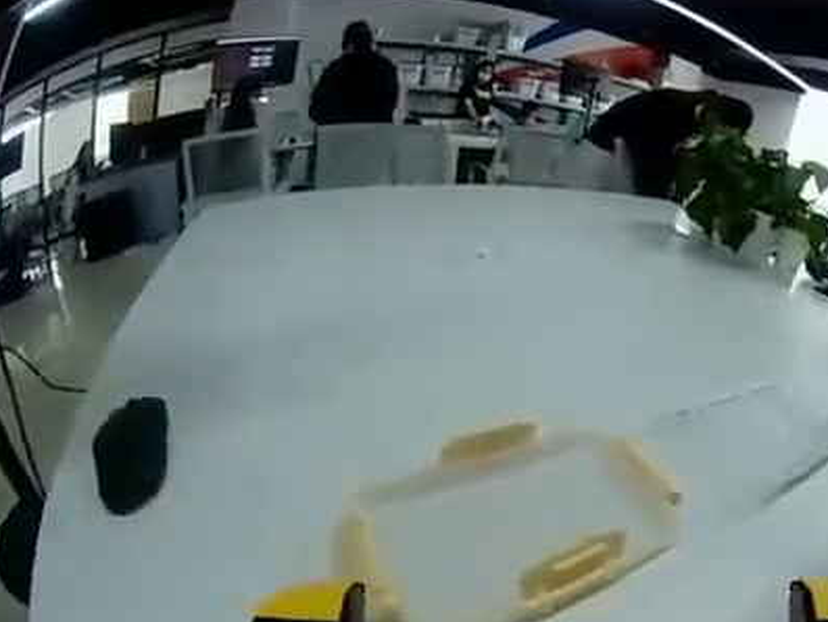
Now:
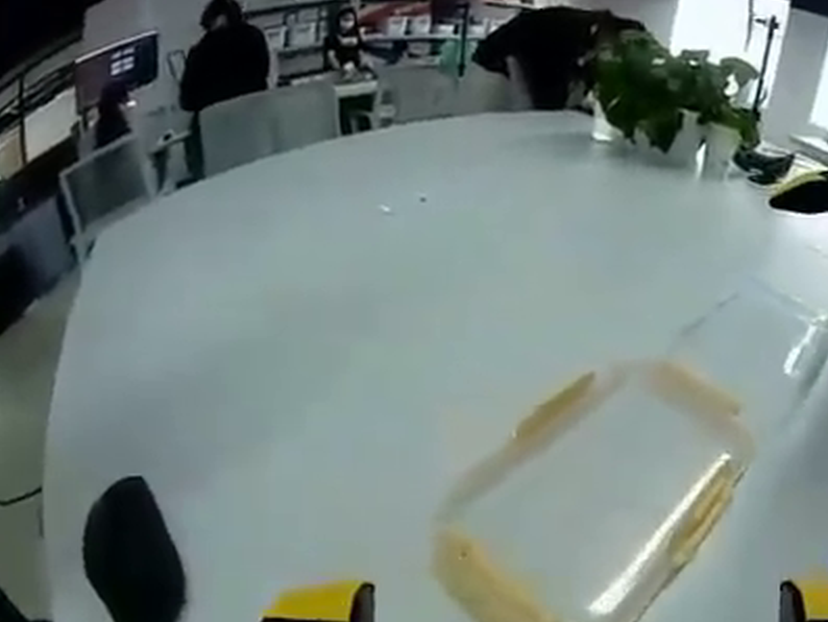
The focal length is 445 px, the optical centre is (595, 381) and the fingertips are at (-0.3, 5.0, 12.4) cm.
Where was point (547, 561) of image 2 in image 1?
[422, 567]
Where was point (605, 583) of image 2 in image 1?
[458, 601]
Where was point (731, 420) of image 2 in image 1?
[664, 505]
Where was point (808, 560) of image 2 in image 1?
out of view
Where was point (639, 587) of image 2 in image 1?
[486, 616]
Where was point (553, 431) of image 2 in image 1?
[483, 470]
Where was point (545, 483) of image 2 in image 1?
[453, 507]
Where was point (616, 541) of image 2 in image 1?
[488, 573]
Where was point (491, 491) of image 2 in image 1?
[407, 499]
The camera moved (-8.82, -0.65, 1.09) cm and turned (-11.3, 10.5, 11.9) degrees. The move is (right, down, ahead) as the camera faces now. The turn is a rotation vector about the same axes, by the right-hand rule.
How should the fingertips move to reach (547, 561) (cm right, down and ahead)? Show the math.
Same point in image 1: (422, 567)
Lens distortion: too large to triangulate
Depth ≈ 19.6 cm
Right of the camera ≈ -2.3 cm
Down from the camera ≈ 8.4 cm
From the fingertips = (right, down, depth) - fingertips = (-2.3, 8.4, 19.6) - (-0.3, 5.0, 12.4) = (-2.0, 3.4, 7.2) cm
If I closed now, would that point be between the fingertips? no
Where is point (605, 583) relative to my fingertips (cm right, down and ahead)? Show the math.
Same point in image 1: (458, 601)
Lens distortion: large, but it mostly cancels out here
With the camera's turn undone = (458, 601) rotated by (11.3, -10.5, -11.9) degrees = (419, 542)
Shift in x = 419 - 605 = -186 px
Pixels from centre = 419 - 595 = -176 px
Depth = (focal length * move right - pixels from centre * move ahead) / shift = (445 * (-8.82) - (-176) * 1.09) / (-186) = (-3924.9 - (-191.84)) / (-186) = -3733.06 / (-186) = 20.1 cm
Right of the camera ≈ 0.5 cm
Down from the camera ≈ 9.8 cm
From the fingertips = (right, down, depth) - fingertips = (0.5, 9.8, 20.1) - (-0.3, 5.0, 12.4) = (0.8, 4.8, 7.7) cm
If I closed now, would that point be between the fingertips? no
